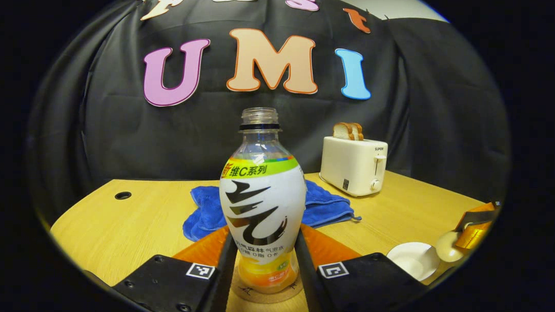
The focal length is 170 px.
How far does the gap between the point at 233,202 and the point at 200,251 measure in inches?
1.95

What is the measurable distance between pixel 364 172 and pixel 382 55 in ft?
2.579

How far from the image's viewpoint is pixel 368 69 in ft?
2.065

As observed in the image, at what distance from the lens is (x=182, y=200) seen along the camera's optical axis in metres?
0.339

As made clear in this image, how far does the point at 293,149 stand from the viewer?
25.10 inches

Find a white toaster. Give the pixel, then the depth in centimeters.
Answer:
[354,165], 39.2 centimeters

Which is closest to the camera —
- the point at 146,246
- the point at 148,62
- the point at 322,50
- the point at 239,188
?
the point at 239,188

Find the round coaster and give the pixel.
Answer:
(266,298)

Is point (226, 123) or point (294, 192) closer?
point (294, 192)

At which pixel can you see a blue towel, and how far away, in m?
(321,206), 0.300 m

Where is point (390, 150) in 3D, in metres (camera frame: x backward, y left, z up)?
(-0.769, -0.639, 0.029)

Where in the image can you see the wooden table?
(133, 221)

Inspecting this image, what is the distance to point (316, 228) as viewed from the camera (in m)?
0.270

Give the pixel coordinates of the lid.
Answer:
(446, 246)

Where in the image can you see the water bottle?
(262, 206)

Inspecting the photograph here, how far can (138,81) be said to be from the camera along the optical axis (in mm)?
387

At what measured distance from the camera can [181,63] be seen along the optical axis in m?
0.437

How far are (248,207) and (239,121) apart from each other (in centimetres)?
50.1

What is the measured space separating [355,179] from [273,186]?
14.67 inches

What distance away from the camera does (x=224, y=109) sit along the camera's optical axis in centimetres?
51.8

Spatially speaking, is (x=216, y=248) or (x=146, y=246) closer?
(x=216, y=248)

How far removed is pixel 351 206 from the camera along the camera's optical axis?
0.349 m

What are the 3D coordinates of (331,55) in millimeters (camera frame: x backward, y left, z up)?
(-600, -264, 530)
